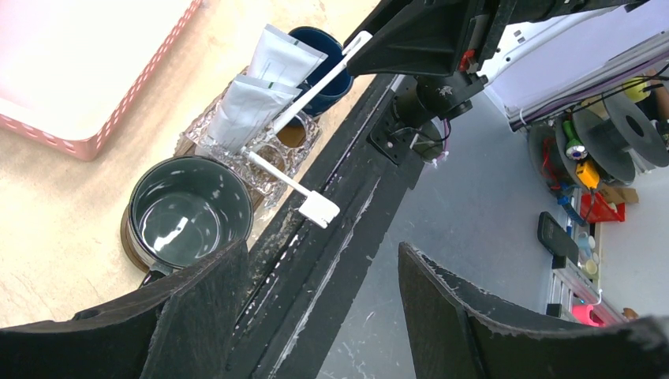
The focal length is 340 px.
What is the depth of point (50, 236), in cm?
29.7
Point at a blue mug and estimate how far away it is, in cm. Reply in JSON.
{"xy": [312, 35], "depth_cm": 38.9}
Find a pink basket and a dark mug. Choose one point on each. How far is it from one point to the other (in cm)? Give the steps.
Pink basket: at (38, 122), depth ≈ 24.6 cm
Dark mug: at (191, 207), depth ≈ 32.6 cm
Difference across the image ≈ 10.2 cm
Depth difference = 32.6 - 24.6 = 8.0 cm
Distance = √(difference across the image² + depth difference²) = √(10.2² + 8.0²) = 13.0 cm
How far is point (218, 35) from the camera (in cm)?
44.4
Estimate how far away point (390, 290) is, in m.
0.470
